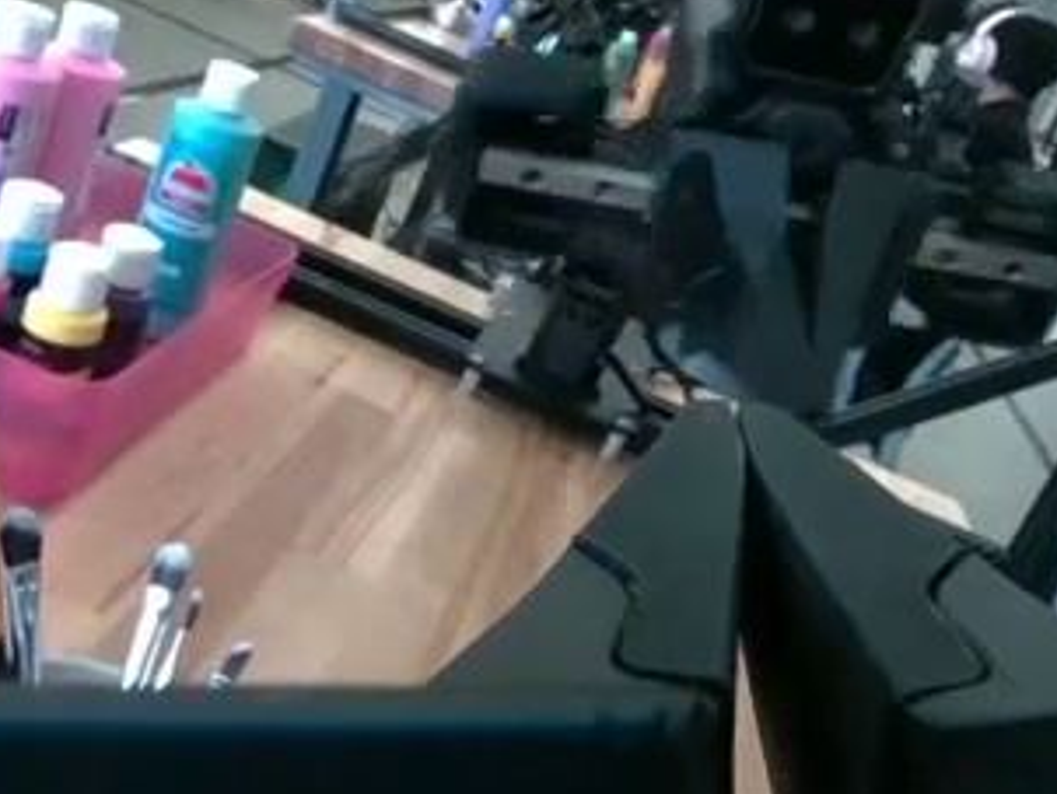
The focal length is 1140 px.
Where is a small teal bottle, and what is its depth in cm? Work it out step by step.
Position in the image: (197, 180)
Edges: (150, 324), (236, 66)
Apparent span = √((236 - 150)² + (324 - 66)²) = 272 px
Physical span ≈ 15.3 cm
Depth = focal length · physical span / apparent span = 1140 · 15.3 / 272 = 64.1 cm
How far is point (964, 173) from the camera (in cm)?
32.5
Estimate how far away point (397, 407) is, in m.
0.714
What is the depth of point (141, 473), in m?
0.540
